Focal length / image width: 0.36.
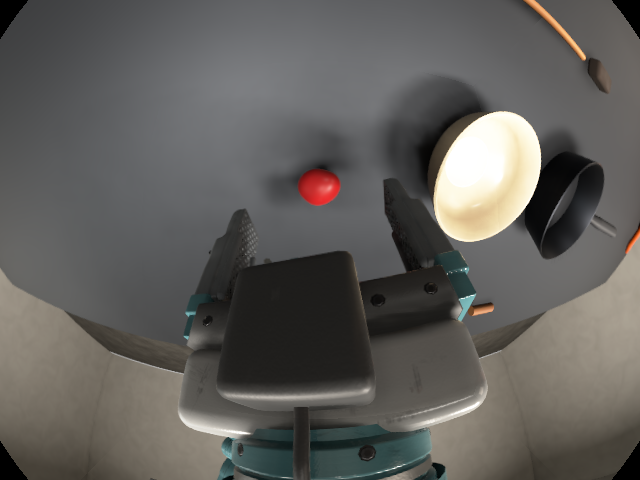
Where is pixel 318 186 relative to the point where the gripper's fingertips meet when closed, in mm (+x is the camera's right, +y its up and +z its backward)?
(1, 19, -12)

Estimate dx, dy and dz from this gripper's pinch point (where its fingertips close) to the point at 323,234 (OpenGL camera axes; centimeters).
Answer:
(0.6, -1.6, -7.4)

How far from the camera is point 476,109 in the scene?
0.474ft

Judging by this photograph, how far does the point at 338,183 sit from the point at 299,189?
0.104 ft

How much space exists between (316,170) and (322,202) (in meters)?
0.03

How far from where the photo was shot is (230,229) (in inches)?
5.32

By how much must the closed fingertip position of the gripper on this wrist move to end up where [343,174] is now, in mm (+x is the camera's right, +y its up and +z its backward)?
(22, 35, -32)

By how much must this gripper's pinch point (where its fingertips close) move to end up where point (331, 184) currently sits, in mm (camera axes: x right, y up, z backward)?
(11, 21, -12)

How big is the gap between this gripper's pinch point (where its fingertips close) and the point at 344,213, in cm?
6.4

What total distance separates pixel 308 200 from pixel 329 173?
0.03 m

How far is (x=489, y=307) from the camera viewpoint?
35.2 cm

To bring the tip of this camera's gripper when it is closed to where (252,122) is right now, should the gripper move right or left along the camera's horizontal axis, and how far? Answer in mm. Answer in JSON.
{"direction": "left", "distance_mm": 50}

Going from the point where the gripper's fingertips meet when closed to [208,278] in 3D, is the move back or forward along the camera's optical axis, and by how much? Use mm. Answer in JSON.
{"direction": "back", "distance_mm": 52}

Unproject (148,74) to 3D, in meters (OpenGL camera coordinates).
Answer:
(-0.139, 0.134, -0.112)

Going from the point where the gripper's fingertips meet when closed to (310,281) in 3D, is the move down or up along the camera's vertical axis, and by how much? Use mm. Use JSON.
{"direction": "down", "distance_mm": 31}

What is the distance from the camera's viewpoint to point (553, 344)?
2586 millimetres

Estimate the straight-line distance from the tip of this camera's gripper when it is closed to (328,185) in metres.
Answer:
0.02

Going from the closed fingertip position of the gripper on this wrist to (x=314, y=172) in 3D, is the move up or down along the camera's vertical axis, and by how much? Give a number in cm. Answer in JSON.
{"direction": "up", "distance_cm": 3.1}

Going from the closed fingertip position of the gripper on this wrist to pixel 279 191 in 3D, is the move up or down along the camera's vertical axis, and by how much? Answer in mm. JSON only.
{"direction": "up", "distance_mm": 22}

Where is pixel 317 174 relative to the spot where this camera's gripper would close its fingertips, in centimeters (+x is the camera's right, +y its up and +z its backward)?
(0.0, 2.9, -1.1)
